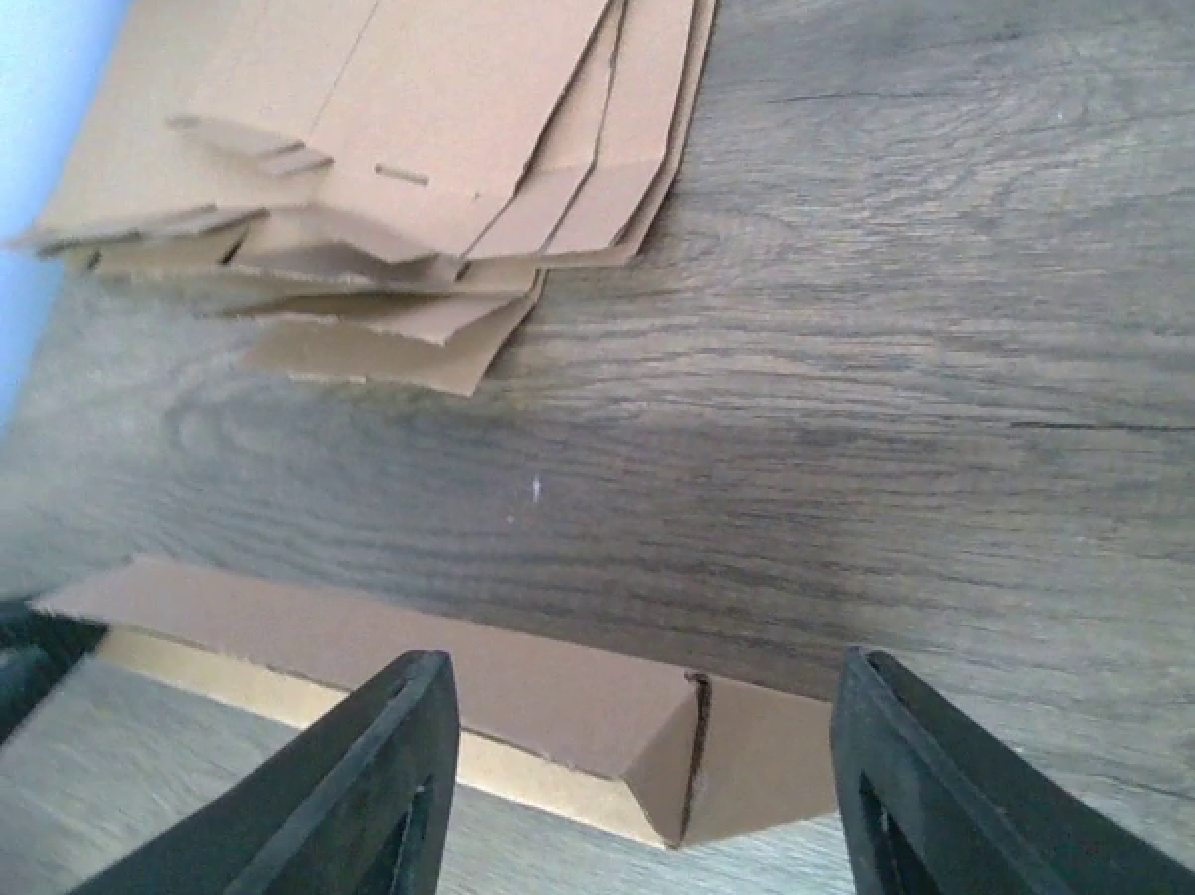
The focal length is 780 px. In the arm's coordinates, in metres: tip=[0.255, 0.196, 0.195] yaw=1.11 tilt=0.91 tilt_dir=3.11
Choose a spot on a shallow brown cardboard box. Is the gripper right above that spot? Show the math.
Shallow brown cardboard box: at (657, 754)
Going straight down, the gripper lands at: (913, 710)
Error right in the image ≈ -0.019 m
Error up in the image ≈ -0.008 m
Image right, in the arm's axes = (cos(yaw), sin(yaw)) = (cos(1.11), sin(1.11)) = (0.445, 0.896)
Image up, in the arm's axes = (-sin(yaw), cos(yaw)) = (-0.896, 0.445)
Move = error right · image right + error up · image up = -0.019 · (0.445, 0.896) + (-0.008) · (-0.896, 0.445) = (-0.001, -0.021) m
Target = tip + move = (0.255, 0.196) + (-0.001, -0.021) = (0.254, 0.175) m
Length of the move = √((-0.001)² + (-0.021)²) = 0.021 m
Lined up (within 0.02 m)? 0.021 ≥ 0.02, so no
